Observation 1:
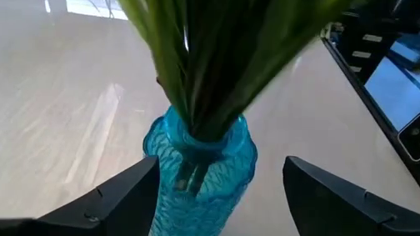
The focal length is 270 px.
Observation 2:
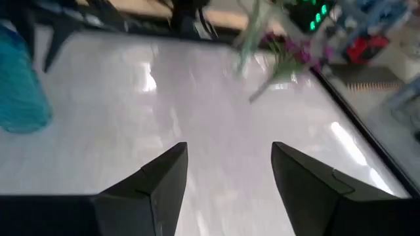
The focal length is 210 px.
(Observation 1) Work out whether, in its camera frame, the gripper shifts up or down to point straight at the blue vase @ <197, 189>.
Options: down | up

down

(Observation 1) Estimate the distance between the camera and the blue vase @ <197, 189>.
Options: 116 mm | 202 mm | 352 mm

116 mm

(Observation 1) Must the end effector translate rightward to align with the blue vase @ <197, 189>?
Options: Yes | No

No

